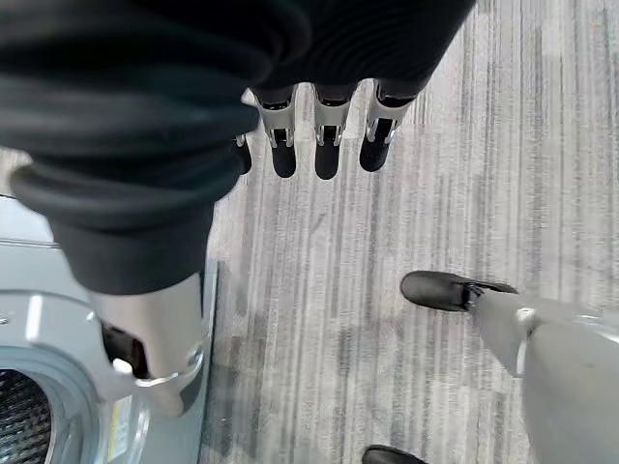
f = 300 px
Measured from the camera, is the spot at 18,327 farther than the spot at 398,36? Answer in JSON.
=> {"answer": true}
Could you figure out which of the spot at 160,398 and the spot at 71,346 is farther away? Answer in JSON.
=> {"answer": "spot at 71,346"}
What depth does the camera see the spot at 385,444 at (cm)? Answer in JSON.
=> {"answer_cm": 58.9}
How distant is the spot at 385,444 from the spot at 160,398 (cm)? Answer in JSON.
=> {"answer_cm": 62.7}
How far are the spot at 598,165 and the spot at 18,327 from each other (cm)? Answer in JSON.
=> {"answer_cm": 89.4}
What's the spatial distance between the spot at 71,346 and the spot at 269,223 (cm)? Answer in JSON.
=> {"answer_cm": 42.2}
